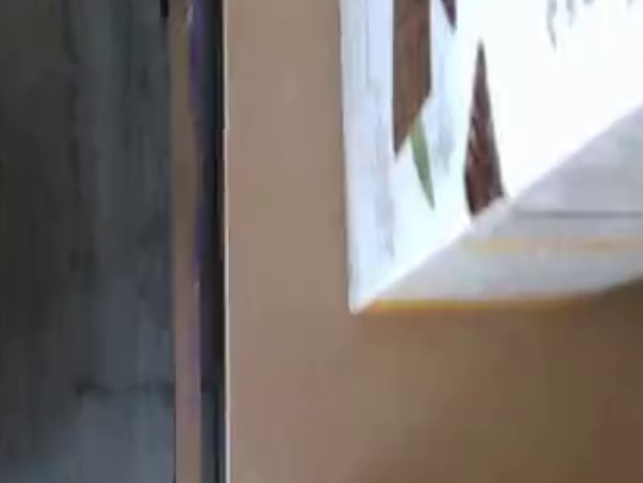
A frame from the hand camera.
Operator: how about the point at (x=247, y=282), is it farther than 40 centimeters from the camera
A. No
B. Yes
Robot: A.
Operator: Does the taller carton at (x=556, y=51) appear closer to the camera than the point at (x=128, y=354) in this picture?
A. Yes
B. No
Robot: A.
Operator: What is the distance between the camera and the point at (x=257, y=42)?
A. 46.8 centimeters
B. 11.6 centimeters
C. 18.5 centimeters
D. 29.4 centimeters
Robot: D.
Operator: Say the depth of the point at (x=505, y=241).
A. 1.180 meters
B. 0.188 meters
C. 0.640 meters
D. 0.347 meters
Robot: B.
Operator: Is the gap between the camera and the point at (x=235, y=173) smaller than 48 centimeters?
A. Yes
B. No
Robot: A.
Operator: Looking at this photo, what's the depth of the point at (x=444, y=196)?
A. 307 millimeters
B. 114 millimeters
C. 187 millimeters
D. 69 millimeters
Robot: C.
